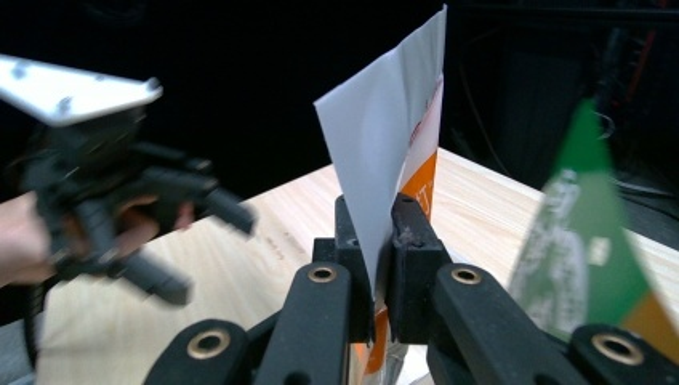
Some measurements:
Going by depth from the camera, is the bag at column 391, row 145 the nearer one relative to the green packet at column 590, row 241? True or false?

True

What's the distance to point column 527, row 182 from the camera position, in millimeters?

About 1416 millimeters from the camera.

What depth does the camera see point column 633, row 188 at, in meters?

Around 1.417 meters.

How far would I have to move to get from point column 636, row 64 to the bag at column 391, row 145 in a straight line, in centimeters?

Somewhere around 162.8 centimeters.

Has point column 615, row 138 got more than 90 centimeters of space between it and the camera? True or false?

True

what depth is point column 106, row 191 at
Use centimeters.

It's about 22.4 centimeters away.

